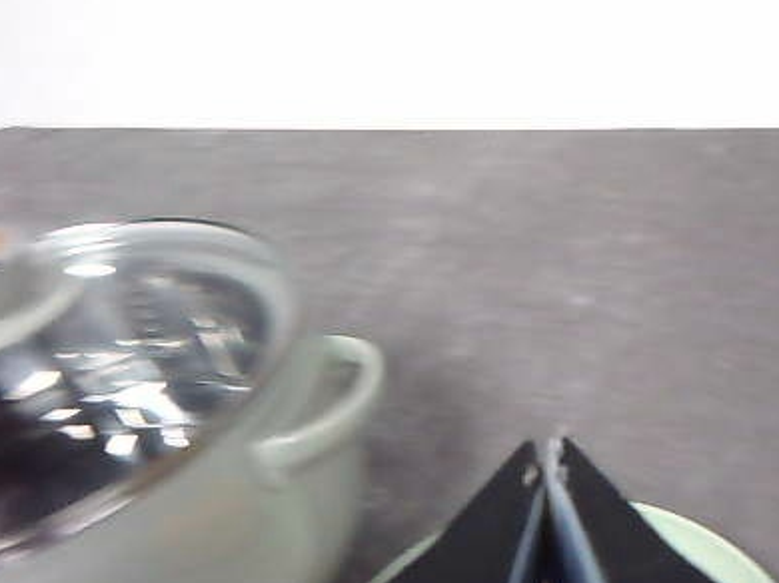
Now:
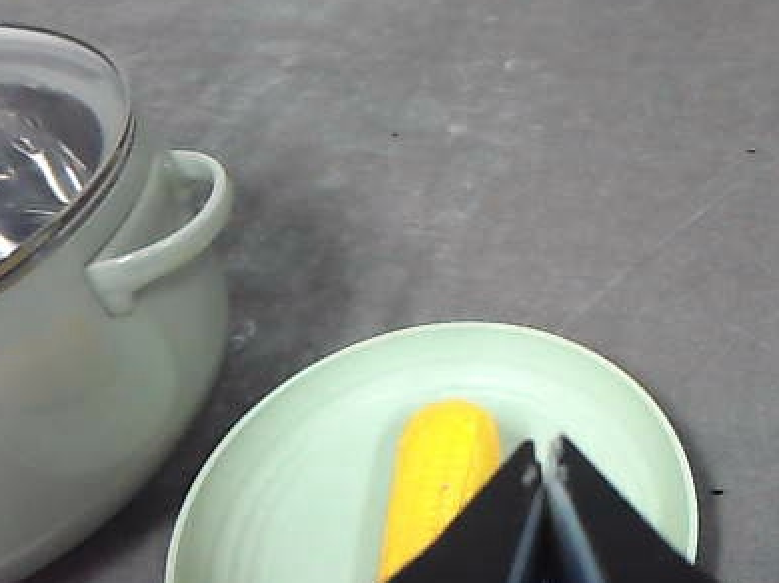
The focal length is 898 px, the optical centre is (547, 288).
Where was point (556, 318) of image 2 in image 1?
[675, 494]
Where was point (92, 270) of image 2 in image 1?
[255, 449]
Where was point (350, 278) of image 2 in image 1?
[477, 447]
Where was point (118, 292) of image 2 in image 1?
[277, 469]
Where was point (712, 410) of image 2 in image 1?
out of view
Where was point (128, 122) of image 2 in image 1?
[297, 314]
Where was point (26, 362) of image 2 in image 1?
[193, 532]
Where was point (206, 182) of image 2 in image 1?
[360, 365]
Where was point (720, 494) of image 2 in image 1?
out of view
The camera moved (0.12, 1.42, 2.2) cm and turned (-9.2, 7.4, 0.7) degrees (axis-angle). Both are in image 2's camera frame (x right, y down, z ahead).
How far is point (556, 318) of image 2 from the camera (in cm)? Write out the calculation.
In image 1: (675, 494)
Lens distortion: small
Corrected for the turn = (675, 494) rotated by (9.2, -7.4, -0.7) degrees = (558, 344)
Parallax in y = 344 - 318 = 26 px
Pixels from centre = 344 - 288 = 56 px
Depth = (focal length * move down - pixels from centre * move ahead) / parallax = (898 * 1.42 - 56 * 2.2) / 26 = (1275.16 - 123.2) / 26 = 1151.96 / 26 = 44.3 cm
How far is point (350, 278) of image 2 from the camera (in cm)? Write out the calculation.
In image 1: (477, 447)
Lens distortion: small
Corrected for the turn = (477, 447) rotated by (9.2, -7.4, -0.7) degrees = (361, 304)
Parallax in y = 304 - 278 = 26 px
Pixels from centre = 304 - 288 = 16 px
Depth = (focal length * move down - pixels from centre * move ahead) / parallax = (898 * 1.42 - 16 * 2.2) / 26 = (1275.16 - 35.2) / 26 = 1239.96 / 26 = 47.7 cm
